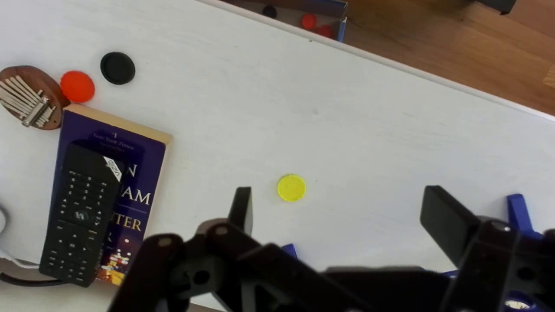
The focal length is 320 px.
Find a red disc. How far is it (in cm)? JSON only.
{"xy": [77, 86], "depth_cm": 32.2}
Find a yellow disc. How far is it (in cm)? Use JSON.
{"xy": [291, 187], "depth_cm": 35.7}
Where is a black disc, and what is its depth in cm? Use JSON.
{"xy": [117, 68], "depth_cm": 31.7}
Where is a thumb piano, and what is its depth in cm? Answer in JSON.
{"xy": [33, 98], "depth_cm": 30.9}
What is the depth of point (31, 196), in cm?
36.5
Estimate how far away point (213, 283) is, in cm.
11.6
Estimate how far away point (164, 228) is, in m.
0.378
